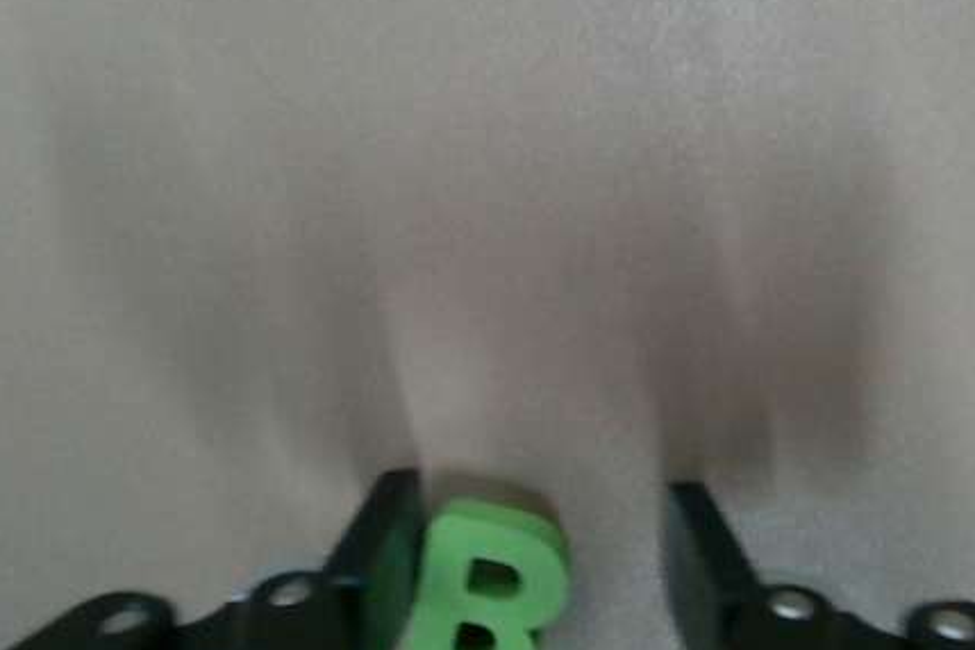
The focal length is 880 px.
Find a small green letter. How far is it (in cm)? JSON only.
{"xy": [496, 564], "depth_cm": 14.9}
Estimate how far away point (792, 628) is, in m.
0.110
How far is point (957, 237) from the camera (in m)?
0.145
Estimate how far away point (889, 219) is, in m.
0.145
